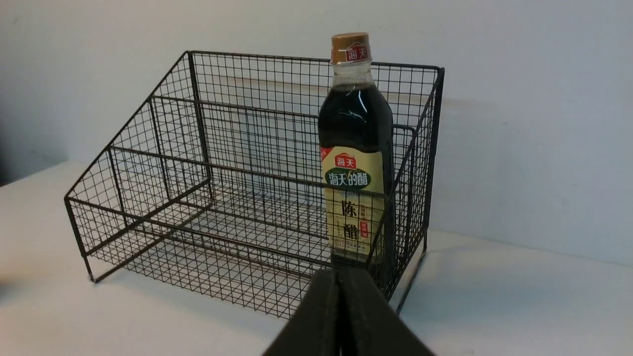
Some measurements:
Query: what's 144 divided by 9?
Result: 16
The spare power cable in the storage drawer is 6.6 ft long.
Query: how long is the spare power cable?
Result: The spare power cable is 6.6 ft long.
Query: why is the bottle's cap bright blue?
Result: The bottle's cap isn't blue, it's a tan-brown color.
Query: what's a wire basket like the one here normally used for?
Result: Holding and organizing items
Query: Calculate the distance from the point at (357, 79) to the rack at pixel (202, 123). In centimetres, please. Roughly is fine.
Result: 42
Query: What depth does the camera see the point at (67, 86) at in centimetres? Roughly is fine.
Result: 89
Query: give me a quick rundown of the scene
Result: A black wire mesh basket with a sloped side sits on a white surface in front of a pale wall. A tall bottle of dark liquid with a yellow and cream label stands at its right end. Dark gripper fingers poke in at the bottom of the frame.
